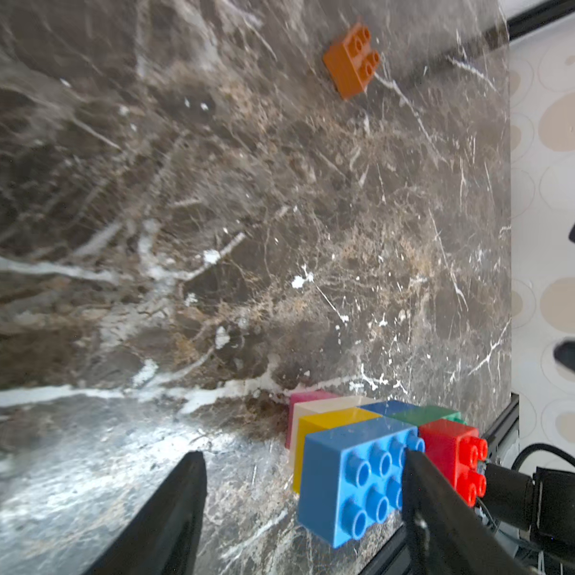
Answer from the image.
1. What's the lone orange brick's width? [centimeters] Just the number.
3.9
